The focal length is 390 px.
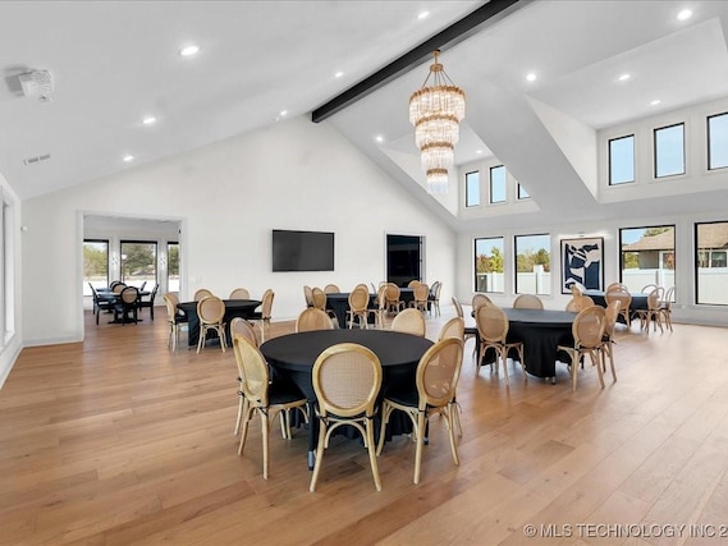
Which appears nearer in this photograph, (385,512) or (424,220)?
(385,512)

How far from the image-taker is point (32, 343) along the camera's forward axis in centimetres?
654

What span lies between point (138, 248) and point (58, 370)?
29.9ft

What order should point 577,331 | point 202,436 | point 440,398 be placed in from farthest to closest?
1. point 577,331
2. point 202,436
3. point 440,398

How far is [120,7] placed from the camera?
216cm

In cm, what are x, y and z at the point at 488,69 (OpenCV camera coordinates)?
(223, -367, 715)

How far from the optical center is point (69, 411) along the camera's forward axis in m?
3.61

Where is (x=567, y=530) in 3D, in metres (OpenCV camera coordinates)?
(1.06, 1.34, 2.09)

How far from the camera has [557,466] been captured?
2.73 metres

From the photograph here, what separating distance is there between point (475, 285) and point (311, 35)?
35.5 feet

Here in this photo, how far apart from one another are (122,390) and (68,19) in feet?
11.9

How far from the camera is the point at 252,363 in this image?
8.52 feet

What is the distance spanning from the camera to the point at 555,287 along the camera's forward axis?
455 inches

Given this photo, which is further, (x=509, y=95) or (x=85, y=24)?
(x=509, y=95)

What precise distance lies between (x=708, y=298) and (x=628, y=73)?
549cm

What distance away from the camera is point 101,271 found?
12.5m

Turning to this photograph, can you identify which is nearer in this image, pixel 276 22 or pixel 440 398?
pixel 440 398

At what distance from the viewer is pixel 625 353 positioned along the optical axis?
245 inches

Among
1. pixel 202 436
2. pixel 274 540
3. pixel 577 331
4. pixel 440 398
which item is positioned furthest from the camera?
pixel 577 331

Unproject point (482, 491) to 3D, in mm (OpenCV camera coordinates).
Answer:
(722, 1334, 2413)

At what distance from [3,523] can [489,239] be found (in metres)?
13.0

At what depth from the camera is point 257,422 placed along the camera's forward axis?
3445mm

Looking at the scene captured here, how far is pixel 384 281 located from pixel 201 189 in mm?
5576
